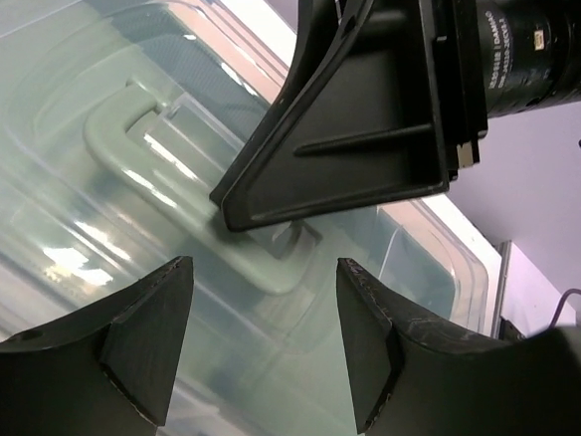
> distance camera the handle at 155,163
The camera is 166 millimeters from the handle at 155,163.
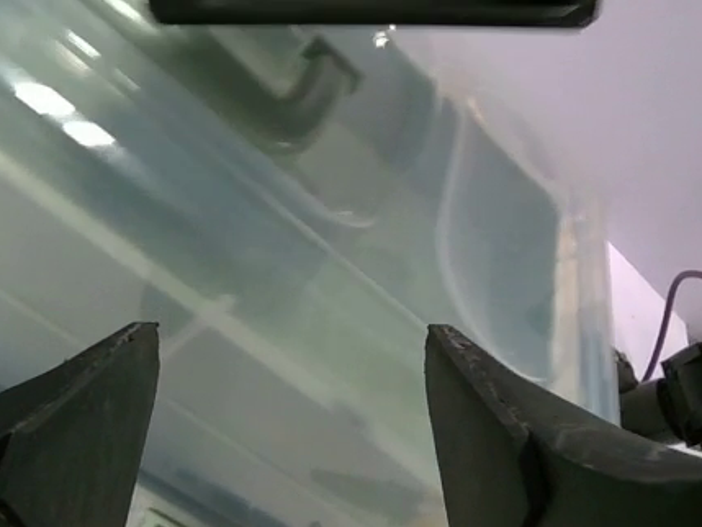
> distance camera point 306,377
The camera is 164 millimeters from point 306,377.
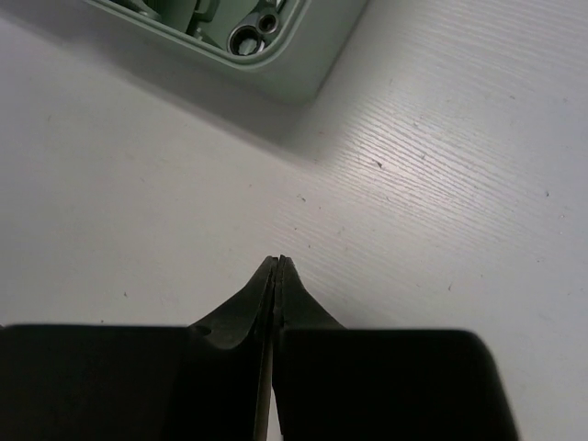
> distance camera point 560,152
The camera is 230 millimeters from point 560,152.
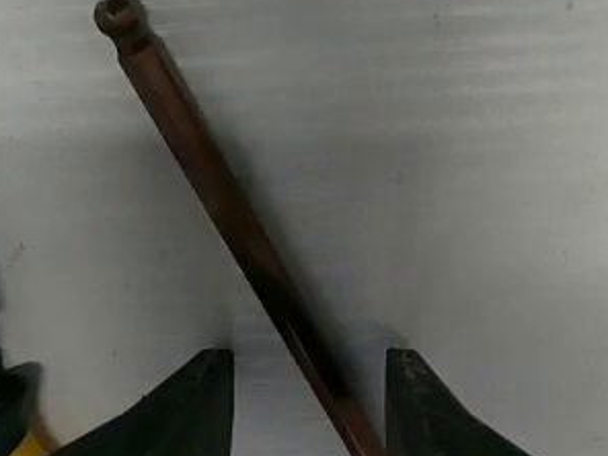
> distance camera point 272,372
The camera is 150 millimeters from point 272,372.
